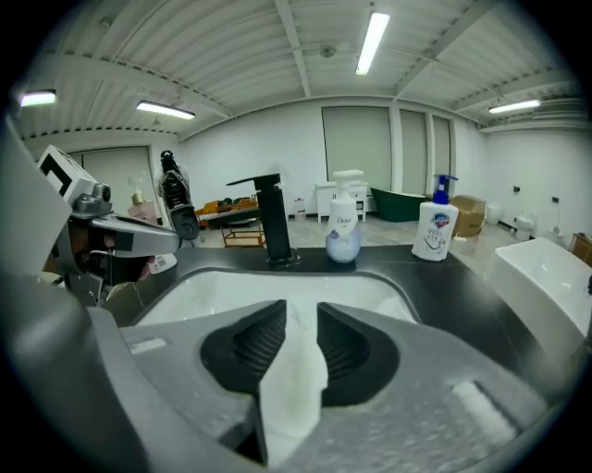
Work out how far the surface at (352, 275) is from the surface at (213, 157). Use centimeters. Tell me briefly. Just about 445.4 centimetres.
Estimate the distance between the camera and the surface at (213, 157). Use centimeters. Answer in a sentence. The camera is 324.1 centimetres from the surface at (213, 157).
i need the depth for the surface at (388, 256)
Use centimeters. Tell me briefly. Around 26.9 centimetres.
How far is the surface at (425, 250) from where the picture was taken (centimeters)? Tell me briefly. 22.8 centimetres or so.
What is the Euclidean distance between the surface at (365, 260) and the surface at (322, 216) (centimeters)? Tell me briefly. About 295.8 centimetres, straight-line.
